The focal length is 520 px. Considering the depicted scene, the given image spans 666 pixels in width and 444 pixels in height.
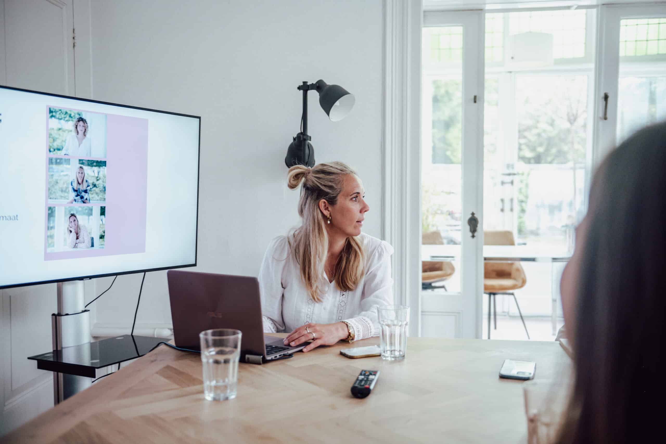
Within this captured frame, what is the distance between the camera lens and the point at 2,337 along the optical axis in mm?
2135

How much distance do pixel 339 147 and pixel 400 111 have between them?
14.4 inches

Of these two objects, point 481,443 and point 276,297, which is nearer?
point 481,443

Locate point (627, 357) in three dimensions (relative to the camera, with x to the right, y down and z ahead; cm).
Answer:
(32, 15, 56)

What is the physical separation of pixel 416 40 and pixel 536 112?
339cm

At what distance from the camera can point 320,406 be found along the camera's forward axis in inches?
40.6

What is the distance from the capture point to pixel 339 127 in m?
2.70

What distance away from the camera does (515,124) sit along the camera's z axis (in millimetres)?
5574

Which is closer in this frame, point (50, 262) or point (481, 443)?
point (481, 443)

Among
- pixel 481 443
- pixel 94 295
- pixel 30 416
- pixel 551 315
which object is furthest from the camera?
pixel 551 315

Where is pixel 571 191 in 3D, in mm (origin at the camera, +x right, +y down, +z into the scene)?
(2540, -324, 5539)

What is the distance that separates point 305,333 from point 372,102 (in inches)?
61.7

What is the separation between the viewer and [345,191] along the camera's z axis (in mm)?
2100

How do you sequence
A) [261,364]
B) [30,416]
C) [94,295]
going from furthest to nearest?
1. [94,295]
2. [30,416]
3. [261,364]

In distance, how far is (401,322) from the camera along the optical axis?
4.38ft

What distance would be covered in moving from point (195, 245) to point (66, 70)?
1206mm

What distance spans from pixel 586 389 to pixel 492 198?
521 cm

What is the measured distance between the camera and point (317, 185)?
2.12 metres

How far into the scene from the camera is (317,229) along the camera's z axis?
2.08 metres

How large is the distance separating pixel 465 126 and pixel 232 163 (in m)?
1.32

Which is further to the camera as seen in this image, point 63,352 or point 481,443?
point 63,352

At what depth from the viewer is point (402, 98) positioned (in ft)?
8.81

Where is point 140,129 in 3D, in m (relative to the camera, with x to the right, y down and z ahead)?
(-0.76, -0.37, 2.05)
